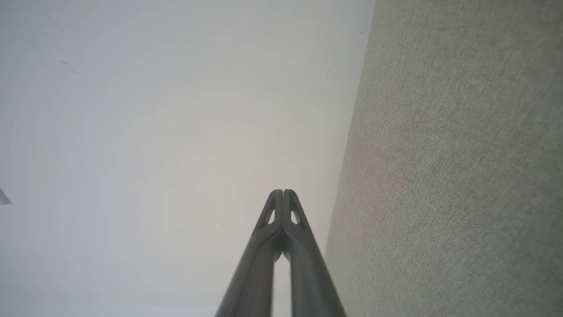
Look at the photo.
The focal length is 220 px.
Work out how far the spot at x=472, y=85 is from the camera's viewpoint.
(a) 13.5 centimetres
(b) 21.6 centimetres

a

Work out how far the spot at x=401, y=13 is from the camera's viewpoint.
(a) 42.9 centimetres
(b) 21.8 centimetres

b

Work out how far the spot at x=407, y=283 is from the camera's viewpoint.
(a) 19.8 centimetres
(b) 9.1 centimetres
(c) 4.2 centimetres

a

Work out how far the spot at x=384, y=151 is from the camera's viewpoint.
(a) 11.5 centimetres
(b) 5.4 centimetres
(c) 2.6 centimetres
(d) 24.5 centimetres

d

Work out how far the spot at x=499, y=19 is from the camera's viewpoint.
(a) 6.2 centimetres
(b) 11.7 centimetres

b

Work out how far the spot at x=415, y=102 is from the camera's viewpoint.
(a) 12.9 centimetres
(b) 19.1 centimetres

b

